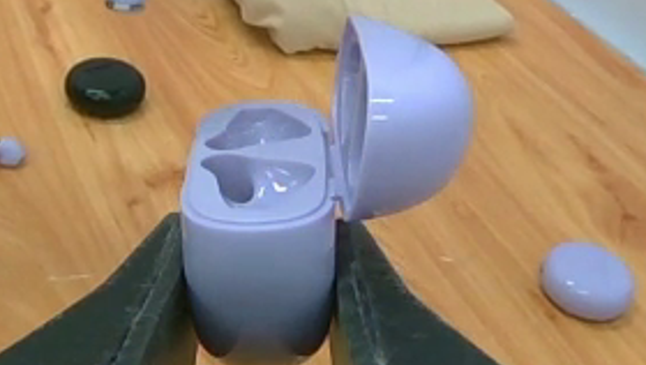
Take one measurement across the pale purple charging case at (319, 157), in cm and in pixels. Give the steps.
True span ≈ 4.7 cm
Endpoints: (194, 318), (414, 36)
Span in pixels = √((414 − 194)² + (318 − 36)²) = 358 px
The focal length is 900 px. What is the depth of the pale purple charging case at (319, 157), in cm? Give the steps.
Distance from the camera = focal length × true span / span in pixels = 900 × 4.7 / 358 = 11.8 cm
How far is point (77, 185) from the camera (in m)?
0.493
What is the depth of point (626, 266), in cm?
48.6
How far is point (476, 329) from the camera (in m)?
0.455
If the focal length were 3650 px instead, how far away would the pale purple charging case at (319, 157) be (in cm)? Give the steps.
Distance from the camera = focal length × true span / span in pixels = 3650 × 4.7 / 358 = 47.9 cm
